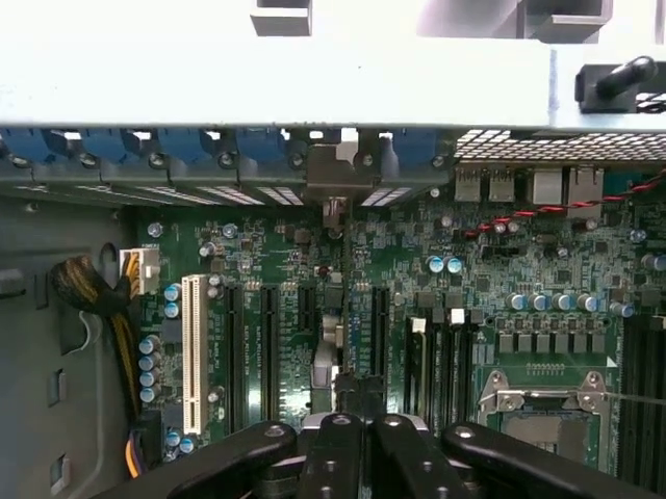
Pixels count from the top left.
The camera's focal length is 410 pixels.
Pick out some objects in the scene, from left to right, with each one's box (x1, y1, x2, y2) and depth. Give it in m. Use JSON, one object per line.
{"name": "blue plastic clip", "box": [0, 128, 68, 164], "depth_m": 0.107}
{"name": "black yellow cable bundle", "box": [50, 254, 146, 477], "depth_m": 0.161}
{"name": "blue plastic clip", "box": [81, 129, 140, 164], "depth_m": 0.108}
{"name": "white power connector", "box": [120, 247, 160, 295], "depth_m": 0.213}
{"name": "green motherboard", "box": [137, 189, 661, 473], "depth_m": 0.229}
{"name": "blue plastic clip", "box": [158, 128, 215, 163], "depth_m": 0.108}
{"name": "blue capacitor", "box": [163, 283, 182, 301], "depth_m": 0.222}
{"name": "blue capacitor", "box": [163, 301, 180, 319], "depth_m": 0.222}
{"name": "blue capacitor", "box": [164, 431, 181, 447], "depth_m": 0.225}
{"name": "blue capacitor", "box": [179, 438, 195, 454], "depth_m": 0.226}
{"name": "white expansion slot", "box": [181, 274, 208, 435], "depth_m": 0.218}
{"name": "black expansion slot", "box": [224, 285, 248, 432], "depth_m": 0.223}
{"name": "blue plastic clip", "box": [236, 128, 285, 162], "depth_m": 0.107}
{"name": "black memory slot", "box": [260, 285, 280, 420], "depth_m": 0.222}
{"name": "black expansion slot", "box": [298, 284, 319, 333], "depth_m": 0.222}
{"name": "black memory slot", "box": [370, 287, 390, 387], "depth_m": 0.226}
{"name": "blue plastic clip", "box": [391, 129, 439, 165], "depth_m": 0.108}
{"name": "blue capacitor", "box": [427, 256, 444, 273], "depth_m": 0.221}
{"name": "black memory slot", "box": [456, 324, 475, 421], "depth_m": 0.222}
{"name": "blue capacitor", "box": [609, 301, 635, 318], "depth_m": 0.225}

